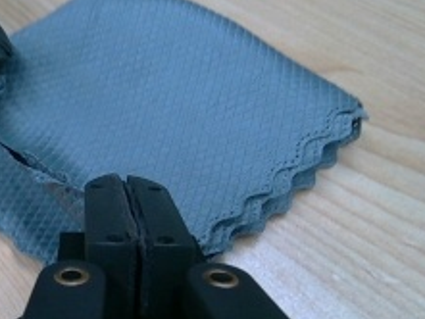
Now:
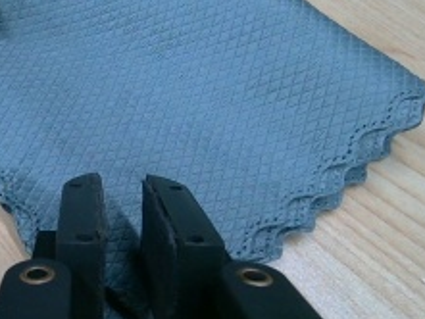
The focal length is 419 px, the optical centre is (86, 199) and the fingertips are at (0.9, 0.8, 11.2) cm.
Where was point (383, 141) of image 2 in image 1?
[323, 149]
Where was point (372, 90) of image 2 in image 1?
[312, 106]
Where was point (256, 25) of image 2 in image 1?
[214, 56]
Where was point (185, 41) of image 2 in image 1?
[155, 70]
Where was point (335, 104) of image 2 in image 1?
[282, 117]
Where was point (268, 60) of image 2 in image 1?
[225, 83]
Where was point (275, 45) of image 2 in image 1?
[231, 71]
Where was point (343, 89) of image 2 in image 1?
[288, 105]
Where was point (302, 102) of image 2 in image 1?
[255, 116]
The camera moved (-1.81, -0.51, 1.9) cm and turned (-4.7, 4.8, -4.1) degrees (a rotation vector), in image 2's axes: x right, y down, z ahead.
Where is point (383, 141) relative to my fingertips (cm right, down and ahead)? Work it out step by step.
In image 1: (323, 149)
Lens distortion: small
Corrected for the turn = (323, 149) rotated by (4.7, -4.8, 4.1) degrees = (285, 132)
Disparity in x = 285 − 383 = -98 px
Pixels from centre = 285 − 86 = 199 px
Depth = (focal length × move right − pixels from centre × move ahead) / disparity = (419 × (-1.81) − 199 × 1.9) / (-98) = (-758.39 − 378.1) / (-98) = -1136.49 / (-98) = 11.6 cm
Right of the camera = (x − centre x) × depth / focal length = (383 − 86) × 11.6 / 419 = 8.2 cm
Down from the camera = (y − centre y) × depth / focal length = (141 − 199) × 11.6 / 419 = -1.6 cm
From the fingertips = (right, down, depth) − fingertips = (8.2, -1.6, 11.6) − (0.9, 0.8, 11.2) = (7.3, -2.4, 0.4) cm
Between the fingers? no
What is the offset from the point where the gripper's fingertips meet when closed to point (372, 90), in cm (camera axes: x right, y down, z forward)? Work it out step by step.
In image 1: (312, 106)
Lens distortion: small
Corrected for the turn = (312, 106) rotated by (4.7, -4.8, 4.1) degrees = (280, 89)
Disparity in x = 280 − 372 = -92 px
Pixels from centre = 280 − 86 = 194 px
Depth = (focal length × move right − pixels from centre × move ahead) / disparity = (419 × (-1.81) − 194 × 1.9) / (-92) = (-758.39 − 368.6) / (-92) = -1126.99 / (-92) = 12.2 cm
Right of the camera = (x − centre x) × depth / focal length = (372 − 86) × 12.2 / 419 = 8.3 cm
Down from the camera = (y − centre y) × depth / focal length = (90 − 199) × 12.2 / 419 = -3.2 cm
From the fingertips = (right, down, depth) − fingertips = (8.3, -3.2, 12.2) − (0.9, 0.8, 11.2) = (7.4, -4.0, 1.0) cm
Between the fingers? no
